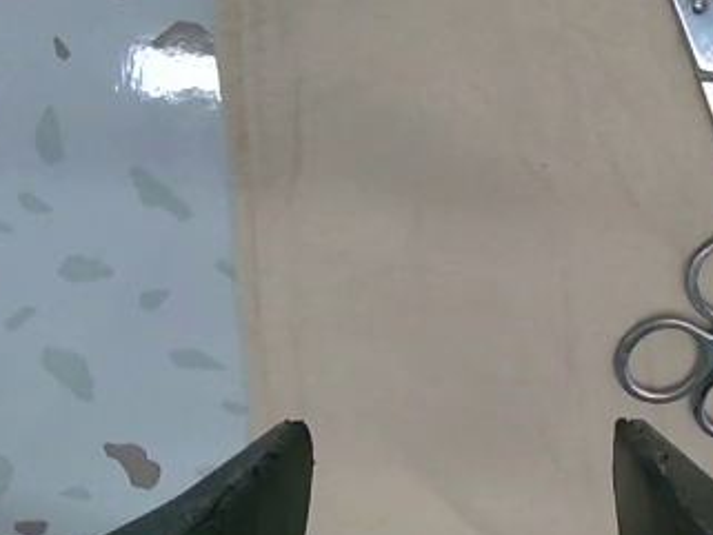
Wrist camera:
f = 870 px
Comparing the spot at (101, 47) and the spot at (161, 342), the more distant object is the spot at (161, 342).
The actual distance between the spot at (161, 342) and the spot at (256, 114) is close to 2.9 in.
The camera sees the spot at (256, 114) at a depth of 8.8 in.
